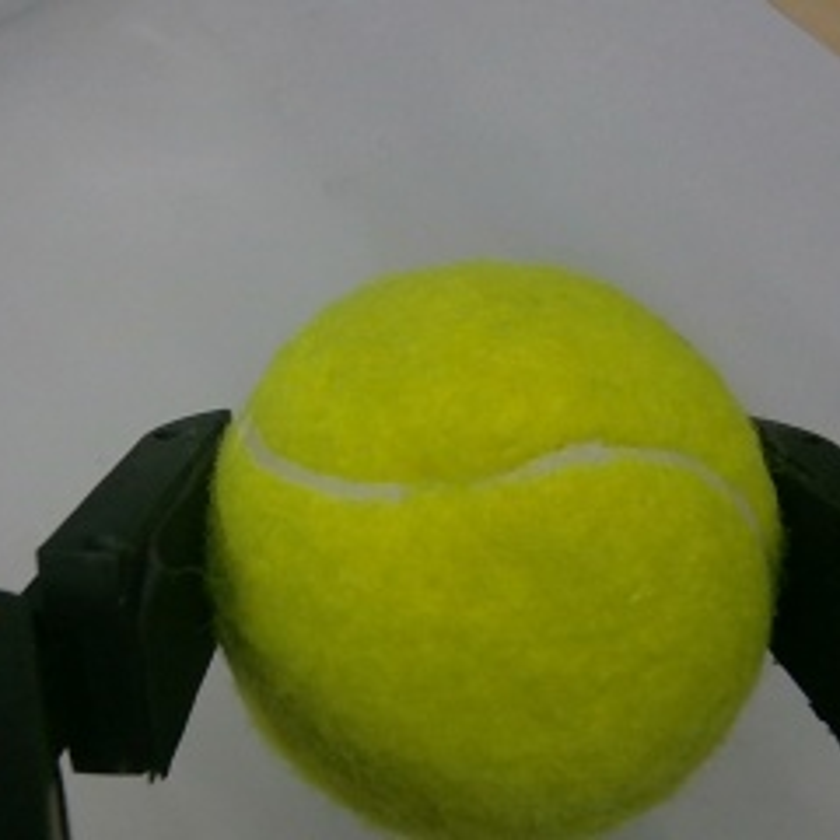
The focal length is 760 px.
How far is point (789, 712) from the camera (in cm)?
16.8
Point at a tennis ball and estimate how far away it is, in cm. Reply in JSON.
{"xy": [498, 516], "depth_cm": 6.7}
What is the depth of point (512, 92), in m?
0.222
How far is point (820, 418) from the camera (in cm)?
18.9
